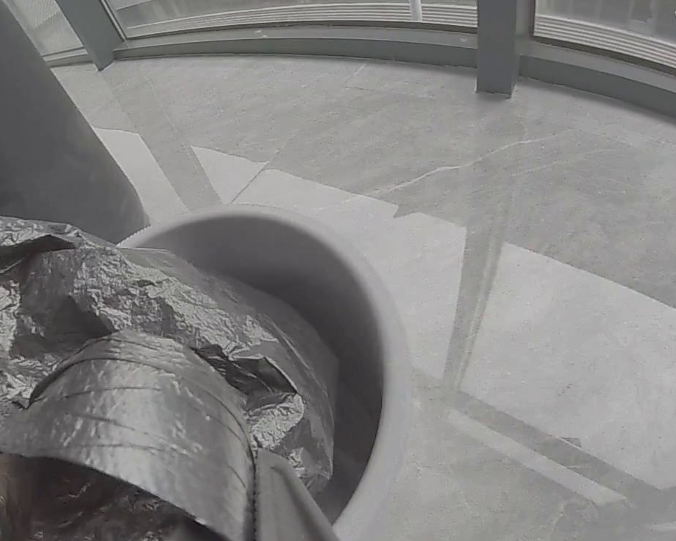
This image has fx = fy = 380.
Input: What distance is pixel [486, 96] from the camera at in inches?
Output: 25.2 in
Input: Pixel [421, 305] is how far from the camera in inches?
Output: 17.6 in
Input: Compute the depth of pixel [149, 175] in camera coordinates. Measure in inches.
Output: 27.6 in
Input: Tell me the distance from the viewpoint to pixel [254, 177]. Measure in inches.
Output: 24.8 in
